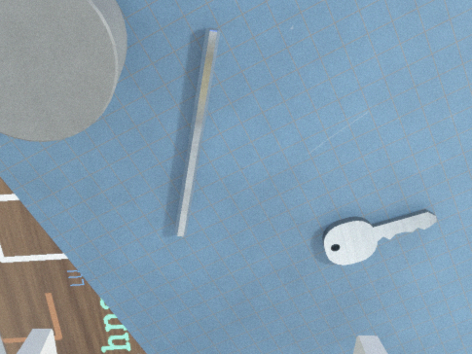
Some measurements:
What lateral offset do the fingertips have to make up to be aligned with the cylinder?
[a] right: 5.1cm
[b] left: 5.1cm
[b] left: 5.1cm
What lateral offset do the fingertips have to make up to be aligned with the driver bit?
Left: 0.4cm
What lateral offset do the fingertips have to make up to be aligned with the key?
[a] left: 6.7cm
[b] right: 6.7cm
[b] right: 6.7cm
